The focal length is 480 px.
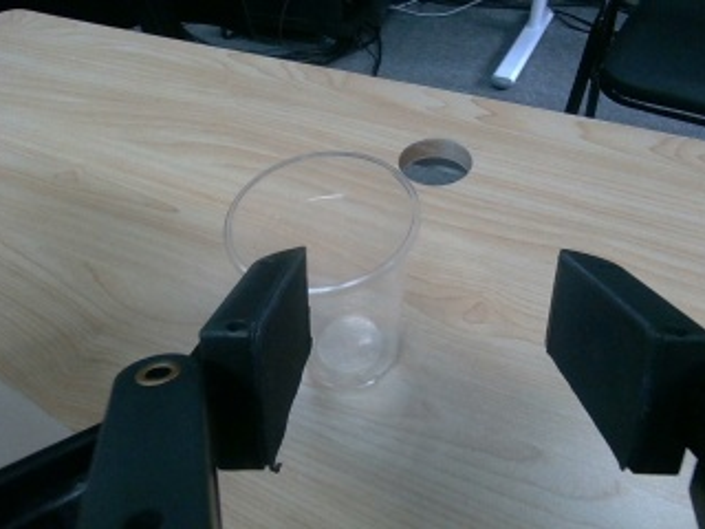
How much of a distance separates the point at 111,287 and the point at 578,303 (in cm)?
26.9

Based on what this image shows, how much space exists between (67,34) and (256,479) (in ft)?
1.675

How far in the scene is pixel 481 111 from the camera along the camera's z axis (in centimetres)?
35.8

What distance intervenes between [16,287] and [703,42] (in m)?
0.913

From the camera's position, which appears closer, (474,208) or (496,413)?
(496,413)

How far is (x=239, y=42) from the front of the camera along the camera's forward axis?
161.7 centimetres

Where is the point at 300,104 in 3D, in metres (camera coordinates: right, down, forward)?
(-0.041, -0.128, 0.386)

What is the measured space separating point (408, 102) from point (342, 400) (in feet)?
0.807

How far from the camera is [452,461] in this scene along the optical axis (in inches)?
8.01

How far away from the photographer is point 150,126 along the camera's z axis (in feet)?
1.269

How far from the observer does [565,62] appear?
1.491 meters

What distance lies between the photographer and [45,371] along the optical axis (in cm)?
25.6

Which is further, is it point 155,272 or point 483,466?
point 155,272

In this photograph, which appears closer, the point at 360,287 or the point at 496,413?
the point at 360,287

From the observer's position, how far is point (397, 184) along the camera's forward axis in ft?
0.596

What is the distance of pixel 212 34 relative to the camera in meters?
1.643

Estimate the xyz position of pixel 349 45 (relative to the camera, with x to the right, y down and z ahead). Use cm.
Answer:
(-0.9, -74.6, 162.7)
